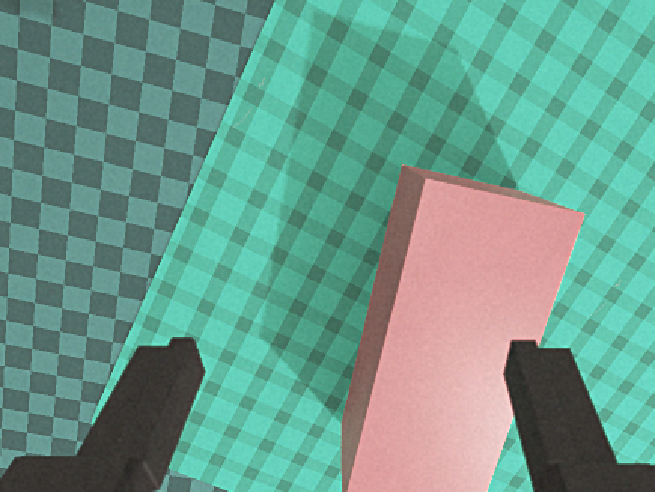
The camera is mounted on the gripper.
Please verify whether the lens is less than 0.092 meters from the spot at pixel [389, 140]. Nope.
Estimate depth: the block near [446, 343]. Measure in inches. 7 inches.
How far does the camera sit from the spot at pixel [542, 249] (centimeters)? 17 centimeters.
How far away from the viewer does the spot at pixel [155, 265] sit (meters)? 0.24 meters.
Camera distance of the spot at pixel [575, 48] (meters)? 0.21 meters.
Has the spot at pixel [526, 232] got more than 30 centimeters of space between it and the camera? Nope.
